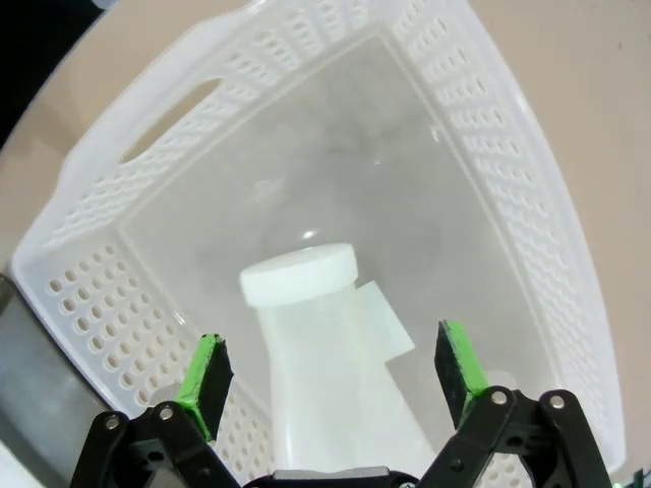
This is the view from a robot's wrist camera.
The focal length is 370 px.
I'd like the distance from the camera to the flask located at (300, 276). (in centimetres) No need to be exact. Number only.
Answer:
14
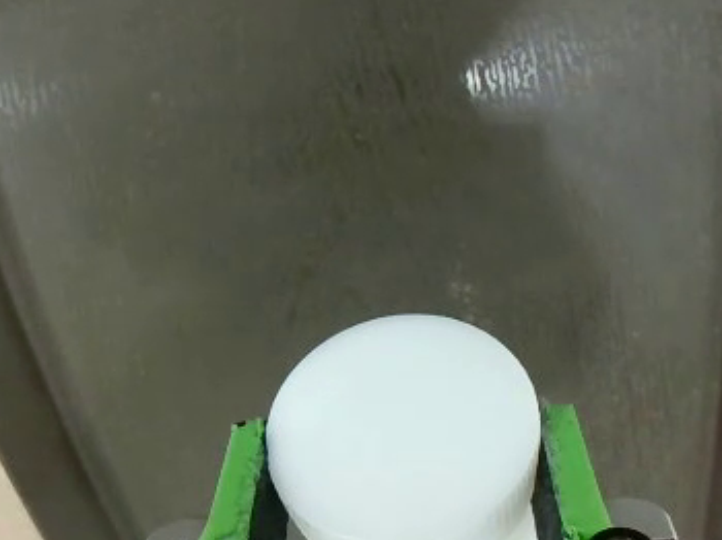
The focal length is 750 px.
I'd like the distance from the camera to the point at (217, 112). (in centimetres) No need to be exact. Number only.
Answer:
22
